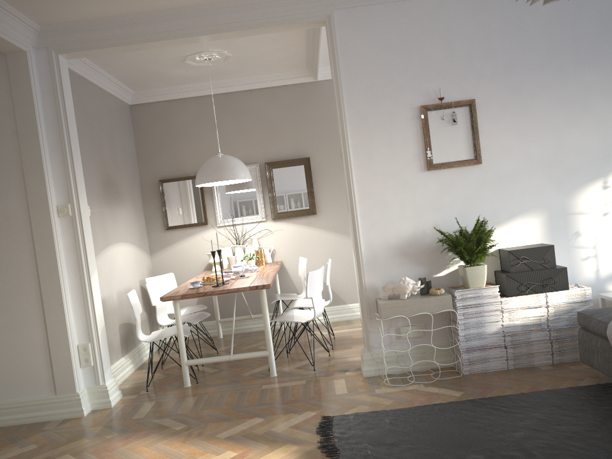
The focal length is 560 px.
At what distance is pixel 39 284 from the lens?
396 cm

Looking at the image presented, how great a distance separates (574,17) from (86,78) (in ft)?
13.1

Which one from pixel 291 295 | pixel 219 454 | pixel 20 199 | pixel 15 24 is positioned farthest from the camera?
pixel 291 295

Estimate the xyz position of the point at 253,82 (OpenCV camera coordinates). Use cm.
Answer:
(-57, -161, 610)

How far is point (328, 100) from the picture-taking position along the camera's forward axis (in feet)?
20.2

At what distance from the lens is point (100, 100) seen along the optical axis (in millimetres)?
5241

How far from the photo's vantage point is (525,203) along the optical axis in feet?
13.3

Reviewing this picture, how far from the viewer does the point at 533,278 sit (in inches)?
151

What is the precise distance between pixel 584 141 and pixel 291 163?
3.04m

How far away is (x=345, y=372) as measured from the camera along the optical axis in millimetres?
4237

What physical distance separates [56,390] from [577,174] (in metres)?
4.07

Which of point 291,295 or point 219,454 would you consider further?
point 291,295

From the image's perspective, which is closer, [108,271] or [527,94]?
[527,94]

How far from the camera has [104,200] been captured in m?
5.01

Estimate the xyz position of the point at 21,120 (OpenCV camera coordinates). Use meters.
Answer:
(-2.00, -0.76, 3.91)

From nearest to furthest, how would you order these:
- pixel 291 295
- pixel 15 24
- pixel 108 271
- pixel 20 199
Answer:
pixel 15 24 → pixel 20 199 → pixel 108 271 → pixel 291 295

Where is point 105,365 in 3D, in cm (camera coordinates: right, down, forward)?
(-151, 102, 416)

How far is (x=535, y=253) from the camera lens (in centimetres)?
387

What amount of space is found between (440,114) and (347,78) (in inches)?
28.6

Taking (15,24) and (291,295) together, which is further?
(291,295)

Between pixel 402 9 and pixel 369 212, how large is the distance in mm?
1468

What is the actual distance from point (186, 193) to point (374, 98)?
113 inches

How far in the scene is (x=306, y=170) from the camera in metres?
6.16
